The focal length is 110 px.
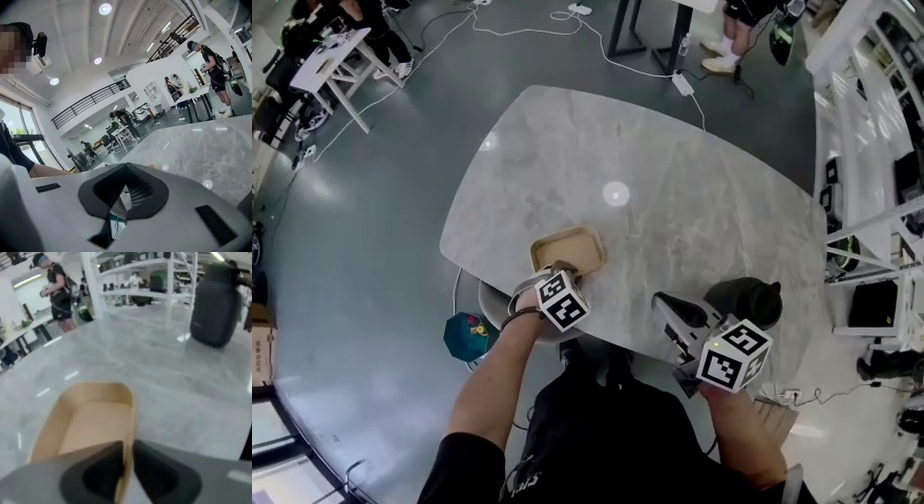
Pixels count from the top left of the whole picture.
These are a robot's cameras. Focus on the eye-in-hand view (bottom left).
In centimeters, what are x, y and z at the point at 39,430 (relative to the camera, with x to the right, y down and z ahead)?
(-14.6, 8.5, 14.4)

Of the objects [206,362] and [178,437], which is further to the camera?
[206,362]

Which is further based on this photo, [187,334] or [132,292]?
[132,292]

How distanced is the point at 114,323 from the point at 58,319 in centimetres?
141.9

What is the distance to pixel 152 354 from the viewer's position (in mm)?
254

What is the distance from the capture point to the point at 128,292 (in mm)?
1500

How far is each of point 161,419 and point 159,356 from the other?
0.501ft

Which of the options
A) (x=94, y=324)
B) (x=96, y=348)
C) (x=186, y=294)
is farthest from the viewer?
(x=186, y=294)

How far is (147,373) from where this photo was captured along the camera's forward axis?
20.8 cm

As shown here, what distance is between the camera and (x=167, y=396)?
16.6 centimetres

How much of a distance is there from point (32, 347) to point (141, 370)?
3.696 meters

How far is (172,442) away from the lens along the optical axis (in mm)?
116

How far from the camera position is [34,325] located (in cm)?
97.3

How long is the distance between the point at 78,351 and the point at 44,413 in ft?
0.647

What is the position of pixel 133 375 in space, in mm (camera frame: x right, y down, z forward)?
(14, -4, 208)

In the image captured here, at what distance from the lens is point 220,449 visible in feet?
0.316

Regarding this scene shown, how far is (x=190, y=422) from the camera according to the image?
13.1 cm
